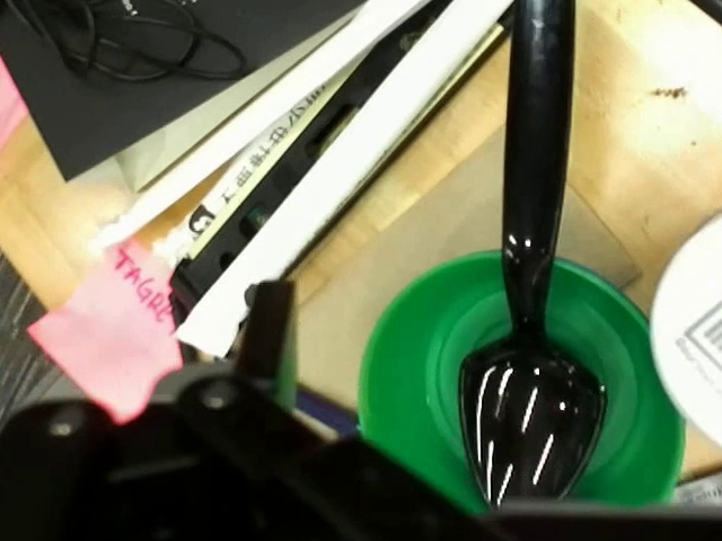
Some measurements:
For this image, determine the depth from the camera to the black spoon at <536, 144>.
26.6 cm
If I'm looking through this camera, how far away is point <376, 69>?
35.3 cm
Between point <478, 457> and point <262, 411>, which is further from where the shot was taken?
point <478, 457>
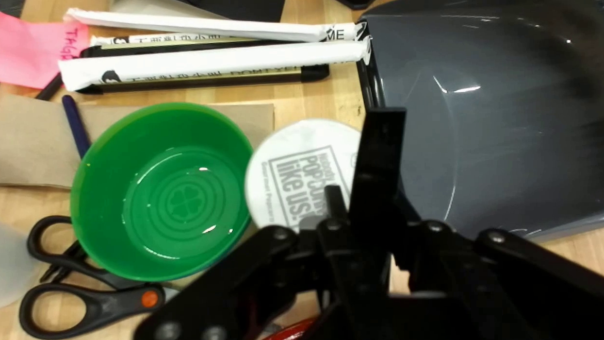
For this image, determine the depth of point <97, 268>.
25.0 cm
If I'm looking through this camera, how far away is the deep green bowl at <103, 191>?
24.7 cm
